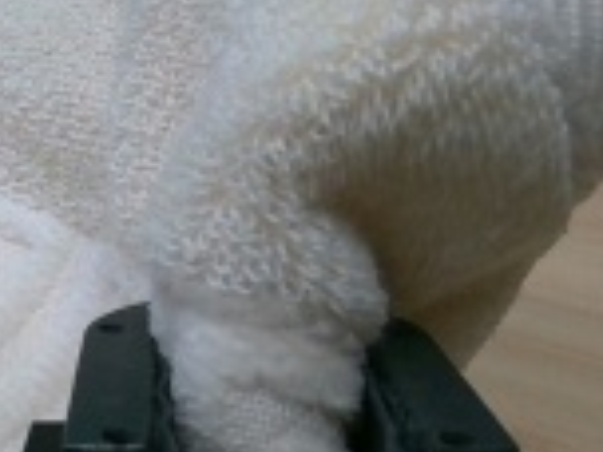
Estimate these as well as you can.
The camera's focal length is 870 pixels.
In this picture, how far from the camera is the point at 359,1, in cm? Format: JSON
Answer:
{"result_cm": 8.9}
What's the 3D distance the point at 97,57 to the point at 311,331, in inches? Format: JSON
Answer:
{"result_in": 2.2}
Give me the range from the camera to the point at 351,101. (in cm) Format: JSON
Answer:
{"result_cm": 8.4}
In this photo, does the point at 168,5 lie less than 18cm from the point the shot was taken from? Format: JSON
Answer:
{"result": true}
